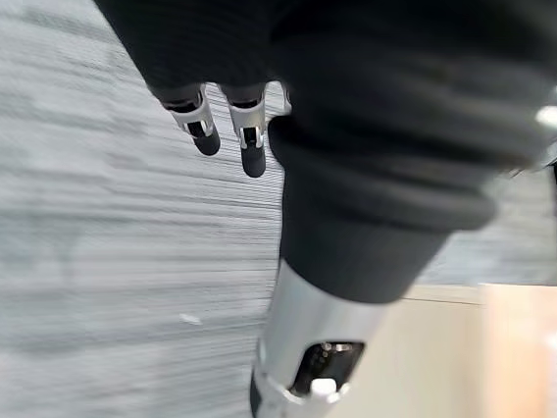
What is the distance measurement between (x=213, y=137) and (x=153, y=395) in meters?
0.51

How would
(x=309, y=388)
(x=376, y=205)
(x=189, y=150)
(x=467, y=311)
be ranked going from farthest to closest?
(x=189, y=150), (x=467, y=311), (x=309, y=388), (x=376, y=205)

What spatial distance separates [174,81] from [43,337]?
1.681ft

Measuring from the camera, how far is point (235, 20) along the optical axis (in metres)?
0.07

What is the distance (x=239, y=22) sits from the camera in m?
0.07

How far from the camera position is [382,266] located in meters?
0.06

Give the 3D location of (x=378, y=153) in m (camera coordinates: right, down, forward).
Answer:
(0.017, -0.010, 0.053)

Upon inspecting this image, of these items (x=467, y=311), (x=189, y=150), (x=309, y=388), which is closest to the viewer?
(x=309, y=388)

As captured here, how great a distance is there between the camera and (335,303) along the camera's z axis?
0.06m

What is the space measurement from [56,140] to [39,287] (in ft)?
0.72

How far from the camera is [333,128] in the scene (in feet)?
0.18

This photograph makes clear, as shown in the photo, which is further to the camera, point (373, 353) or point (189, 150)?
point (189, 150)

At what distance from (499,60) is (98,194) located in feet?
1.83

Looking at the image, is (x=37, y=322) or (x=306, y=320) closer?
(x=306, y=320)

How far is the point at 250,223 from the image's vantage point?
64.8 cm

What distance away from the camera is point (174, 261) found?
55.4cm

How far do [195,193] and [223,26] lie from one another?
54.2cm

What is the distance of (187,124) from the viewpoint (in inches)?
6.10

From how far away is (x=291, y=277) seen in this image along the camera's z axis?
0.07 meters

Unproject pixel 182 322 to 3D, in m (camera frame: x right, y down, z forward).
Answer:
(-0.172, 0.205, 0.550)

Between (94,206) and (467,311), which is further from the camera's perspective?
(94,206)

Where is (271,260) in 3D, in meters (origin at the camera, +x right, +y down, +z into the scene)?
(-0.016, 0.113, 0.662)

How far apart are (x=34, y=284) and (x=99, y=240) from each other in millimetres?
100
